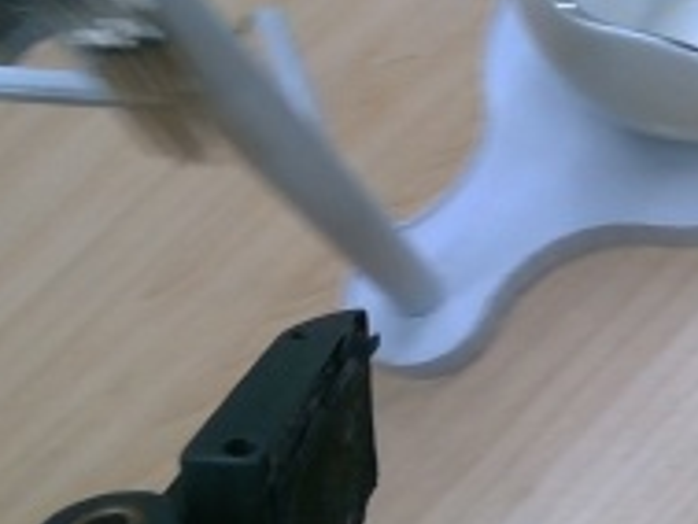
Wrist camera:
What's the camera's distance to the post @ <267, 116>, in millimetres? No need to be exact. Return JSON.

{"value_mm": 201}

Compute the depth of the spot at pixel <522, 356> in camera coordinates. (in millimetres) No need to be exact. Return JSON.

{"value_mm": 279}

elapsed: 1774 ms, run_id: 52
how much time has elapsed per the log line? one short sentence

The elapsed time is 1774 ms.

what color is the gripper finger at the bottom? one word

Black

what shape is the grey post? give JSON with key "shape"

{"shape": "cylindrical"}

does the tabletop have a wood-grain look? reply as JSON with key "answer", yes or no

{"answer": "yes"}

